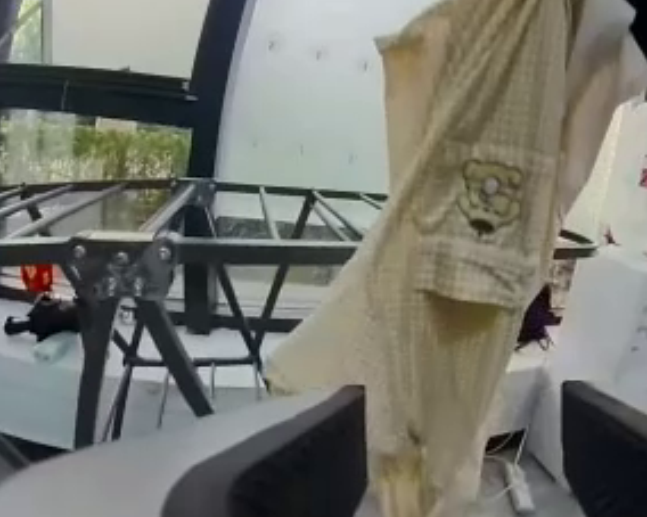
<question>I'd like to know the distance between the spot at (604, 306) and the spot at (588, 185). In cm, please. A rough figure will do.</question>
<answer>Around 74 centimeters.</answer>
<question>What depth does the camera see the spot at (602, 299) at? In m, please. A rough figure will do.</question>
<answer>Approximately 0.76 meters.</answer>
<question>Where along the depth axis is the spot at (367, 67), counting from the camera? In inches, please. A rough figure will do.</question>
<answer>Depth: 40 inches.</answer>
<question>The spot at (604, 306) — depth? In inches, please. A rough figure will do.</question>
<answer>30 inches from the camera.</answer>
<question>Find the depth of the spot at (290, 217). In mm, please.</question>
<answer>Roughly 1166 millimeters.</answer>
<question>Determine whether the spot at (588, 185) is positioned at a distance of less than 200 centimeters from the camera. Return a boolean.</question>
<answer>True</answer>
